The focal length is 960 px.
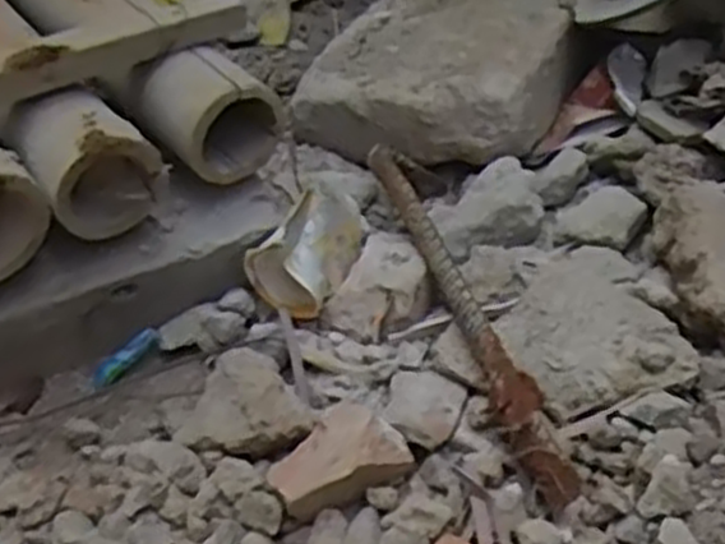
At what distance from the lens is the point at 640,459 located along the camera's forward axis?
556 mm

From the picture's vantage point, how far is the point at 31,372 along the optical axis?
65.1 cm

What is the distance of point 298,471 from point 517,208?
10.06 inches

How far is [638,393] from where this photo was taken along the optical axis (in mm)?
582

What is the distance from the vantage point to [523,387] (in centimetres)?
56.8

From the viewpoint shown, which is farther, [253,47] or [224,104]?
[253,47]

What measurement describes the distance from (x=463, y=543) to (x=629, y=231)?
26.8 cm

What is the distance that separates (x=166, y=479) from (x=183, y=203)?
192 mm

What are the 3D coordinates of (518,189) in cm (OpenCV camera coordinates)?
(11.2, -5.9, 68.4)

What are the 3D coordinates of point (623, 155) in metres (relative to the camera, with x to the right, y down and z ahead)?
(0.195, -0.087, 0.711)

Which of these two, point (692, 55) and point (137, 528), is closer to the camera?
point (137, 528)

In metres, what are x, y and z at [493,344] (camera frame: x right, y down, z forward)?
(0.081, 0.045, 0.595)

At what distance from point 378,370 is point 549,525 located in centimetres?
15.6

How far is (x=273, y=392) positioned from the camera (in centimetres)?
59.4

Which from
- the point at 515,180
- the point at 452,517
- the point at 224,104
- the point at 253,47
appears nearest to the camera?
the point at 452,517

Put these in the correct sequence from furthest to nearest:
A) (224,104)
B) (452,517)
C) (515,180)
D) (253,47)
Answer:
(253,47)
(515,180)
(224,104)
(452,517)

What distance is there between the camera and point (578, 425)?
23.09 inches

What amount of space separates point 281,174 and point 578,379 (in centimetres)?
30.4

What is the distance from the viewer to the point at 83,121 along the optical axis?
591 millimetres

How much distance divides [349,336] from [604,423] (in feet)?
0.593

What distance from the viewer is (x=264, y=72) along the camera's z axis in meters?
0.947

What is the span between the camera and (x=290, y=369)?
632mm

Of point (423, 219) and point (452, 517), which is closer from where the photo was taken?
point (452, 517)
